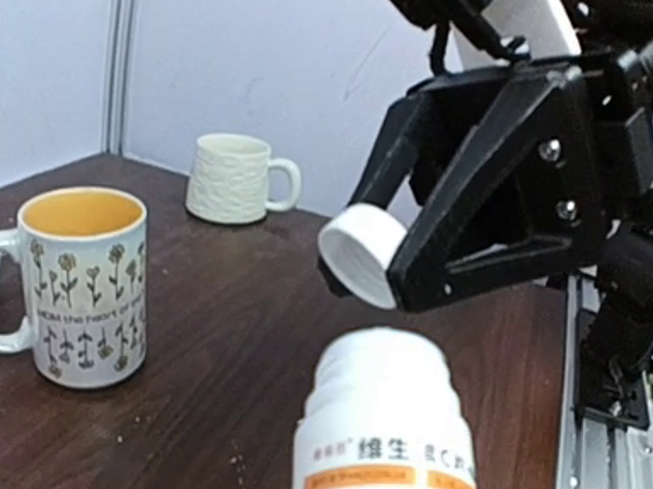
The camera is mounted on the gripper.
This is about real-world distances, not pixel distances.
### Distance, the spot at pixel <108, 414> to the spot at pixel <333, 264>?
Approx. 25.8 cm

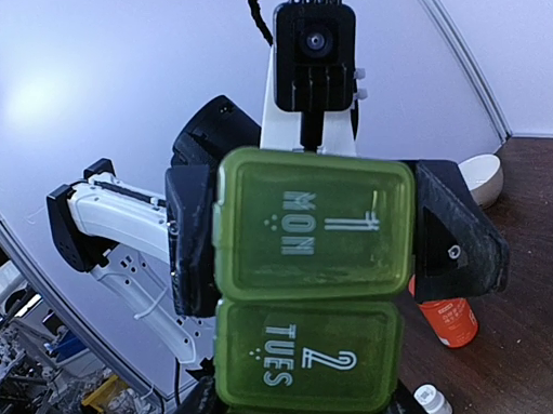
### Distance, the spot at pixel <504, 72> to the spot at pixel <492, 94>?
Approx. 8.1 cm

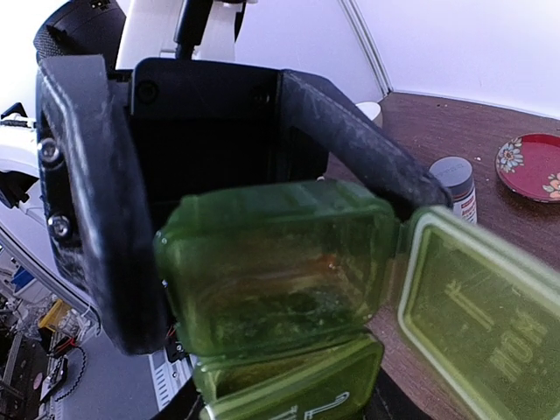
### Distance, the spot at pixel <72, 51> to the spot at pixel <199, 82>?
Approx. 10.1 cm

